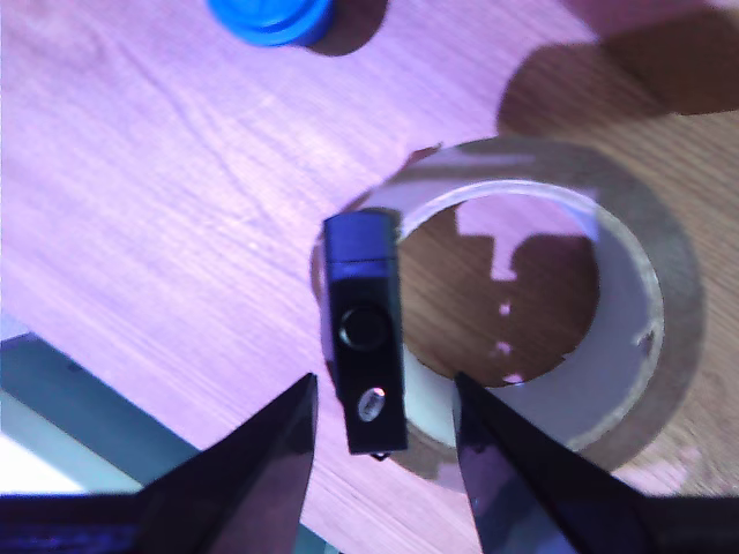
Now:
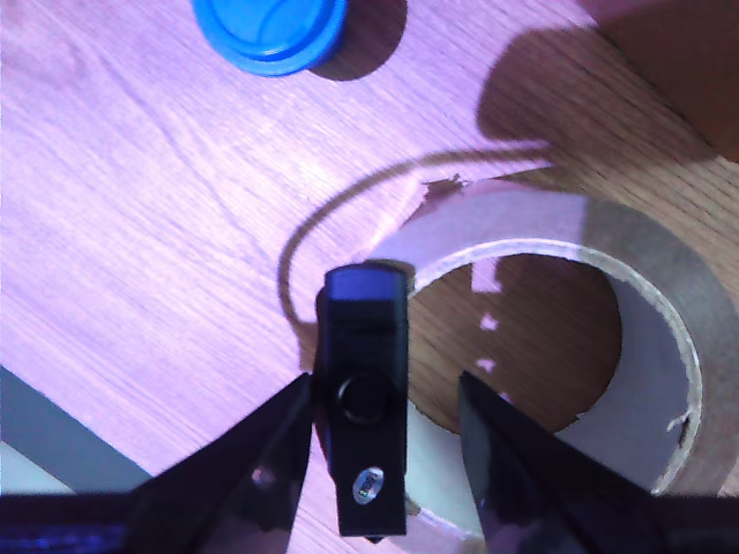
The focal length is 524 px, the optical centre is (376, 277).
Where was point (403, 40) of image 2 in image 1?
[386, 19]
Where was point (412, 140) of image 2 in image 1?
[398, 108]
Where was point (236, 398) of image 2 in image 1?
[246, 353]
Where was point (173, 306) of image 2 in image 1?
[187, 268]
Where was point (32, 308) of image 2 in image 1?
[59, 275]
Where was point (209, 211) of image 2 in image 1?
[218, 180]
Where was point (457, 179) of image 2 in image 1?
[441, 146]
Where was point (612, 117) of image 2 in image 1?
[576, 80]
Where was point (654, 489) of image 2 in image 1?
[617, 398]
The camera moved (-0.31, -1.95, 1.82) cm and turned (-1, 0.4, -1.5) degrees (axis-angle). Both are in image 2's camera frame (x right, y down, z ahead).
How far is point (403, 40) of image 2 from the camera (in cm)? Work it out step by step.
Match in image 1: (386, 19)
Lens distortion: small
With the camera's turn undone = (386, 19) rotated by (1, -0.4, 1.5) degrees = (389, 8)
Shift in y = 8 - 40 = -32 px
Pixels from centre = 8 - 277 = -269 px
Depth = (focal length * move down - pixels from centre * move ahead) / shift = (524 * (-1.95) - (-269) * 1.82) / (-32) = (-1021.8 - (-489.58)) / (-32) = -532.22 / (-32) = 16.6 cm
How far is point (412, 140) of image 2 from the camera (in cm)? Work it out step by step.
Match in image 1: (398, 108)
Lens distortion: small
With the camera's turn undone = (398, 108) rotated by (1, -0.4, 1.5) degrees = (399, 98)
Shift in y = 98 - 140 = -42 px
Pixels from centre = 98 - 277 = -179 px
Depth = (focal length * move down - pixels from centre * move ahead) / shift = (524 * (-1.95) - (-179) * 1.82) / (-42) = (-1021.8 - (-325.78)) / (-42) = -696.02 / (-42) = 16.6 cm
